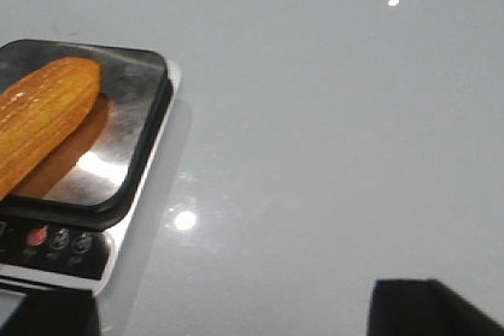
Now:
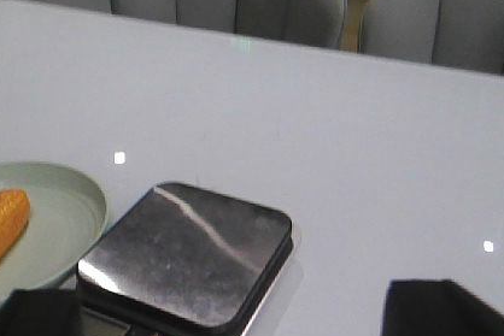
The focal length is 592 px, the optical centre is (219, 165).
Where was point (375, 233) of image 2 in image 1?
[261, 50]
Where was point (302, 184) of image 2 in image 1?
[173, 8]
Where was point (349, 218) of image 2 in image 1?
[230, 38]
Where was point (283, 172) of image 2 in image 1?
out of view
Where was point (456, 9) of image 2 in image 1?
out of view
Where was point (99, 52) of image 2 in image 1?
out of view
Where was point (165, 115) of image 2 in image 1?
out of view
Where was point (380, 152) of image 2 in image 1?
out of view
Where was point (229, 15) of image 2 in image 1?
out of view
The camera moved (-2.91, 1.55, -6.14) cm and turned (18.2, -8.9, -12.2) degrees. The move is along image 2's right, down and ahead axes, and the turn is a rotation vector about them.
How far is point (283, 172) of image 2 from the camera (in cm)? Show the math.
Match in image 1: out of view, so can't triangulate
Depth by eye ≈ 62.9 cm
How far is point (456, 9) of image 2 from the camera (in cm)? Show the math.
Match in image 1: out of view, so can't triangulate
Depth by eye ≈ 107.1 cm
